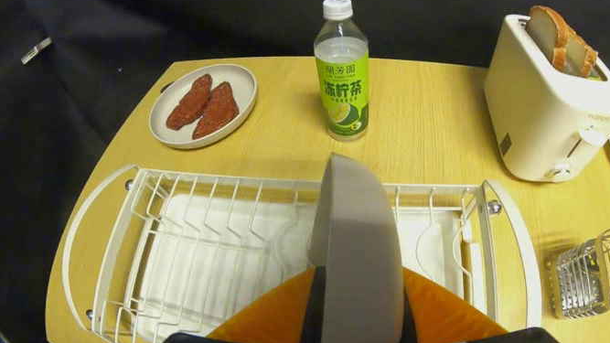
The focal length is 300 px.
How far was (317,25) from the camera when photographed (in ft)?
1.702

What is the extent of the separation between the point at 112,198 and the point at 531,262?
0.531 m

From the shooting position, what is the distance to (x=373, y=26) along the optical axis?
0.499m

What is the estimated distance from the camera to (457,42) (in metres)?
0.488

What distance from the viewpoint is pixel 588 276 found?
169 millimetres

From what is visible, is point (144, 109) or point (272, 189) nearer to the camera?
point (272, 189)

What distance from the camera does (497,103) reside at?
345 millimetres

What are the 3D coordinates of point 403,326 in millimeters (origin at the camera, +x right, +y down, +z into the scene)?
(31, 63, 88)

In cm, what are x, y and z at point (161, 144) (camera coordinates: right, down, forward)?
(-24.5, -4.6, 46.5)

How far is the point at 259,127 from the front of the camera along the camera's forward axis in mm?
450

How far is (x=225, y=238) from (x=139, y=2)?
0.614 m

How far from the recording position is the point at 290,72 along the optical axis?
52.6 centimetres

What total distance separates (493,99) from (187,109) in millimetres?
491

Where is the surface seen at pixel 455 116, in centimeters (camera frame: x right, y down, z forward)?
(22.2, -9.3, 39.8)

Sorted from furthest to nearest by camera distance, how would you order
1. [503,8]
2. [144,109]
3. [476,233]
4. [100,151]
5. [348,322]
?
[100,151] → [144,109] → [503,8] → [476,233] → [348,322]

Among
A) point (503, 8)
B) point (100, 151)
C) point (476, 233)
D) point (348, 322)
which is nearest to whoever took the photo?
point (348, 322)

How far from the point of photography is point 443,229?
297mm

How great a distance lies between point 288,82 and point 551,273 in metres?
0.516

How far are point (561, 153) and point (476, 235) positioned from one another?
0.148m

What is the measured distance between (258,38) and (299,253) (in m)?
0.501

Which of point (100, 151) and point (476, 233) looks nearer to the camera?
point (476, 233)

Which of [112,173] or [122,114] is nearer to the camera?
[112,173]

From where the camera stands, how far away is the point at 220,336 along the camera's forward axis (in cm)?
8.4
